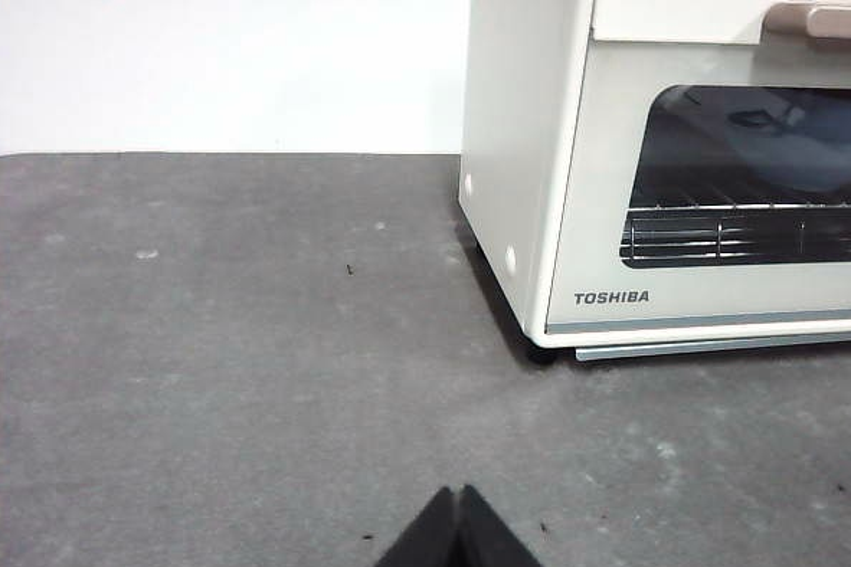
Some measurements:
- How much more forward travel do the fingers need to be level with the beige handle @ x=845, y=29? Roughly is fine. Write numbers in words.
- one hundred seventy-six millimetres
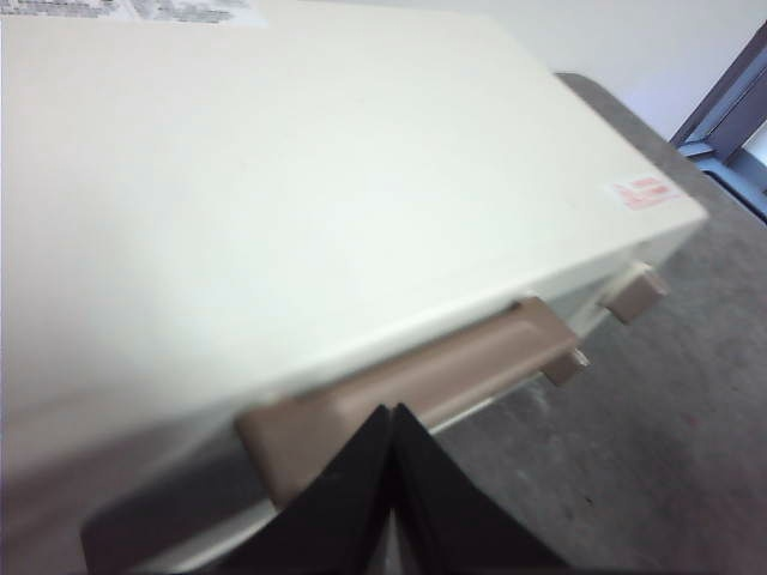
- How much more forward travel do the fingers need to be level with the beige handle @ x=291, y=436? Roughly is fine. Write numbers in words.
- twenty-three millimetres
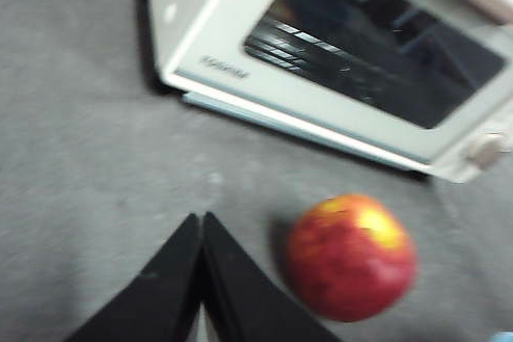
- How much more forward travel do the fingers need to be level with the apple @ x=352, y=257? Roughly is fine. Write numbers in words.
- one hundred twenty-three millimetres
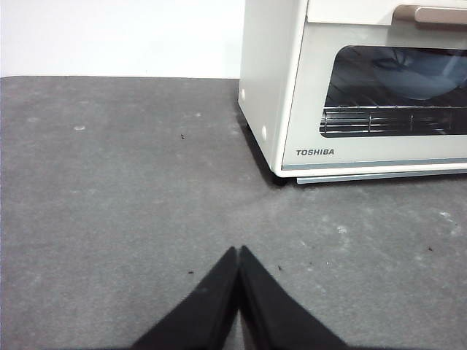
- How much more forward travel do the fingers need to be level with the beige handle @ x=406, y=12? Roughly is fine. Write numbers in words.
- one hundred eighty-five millimetres
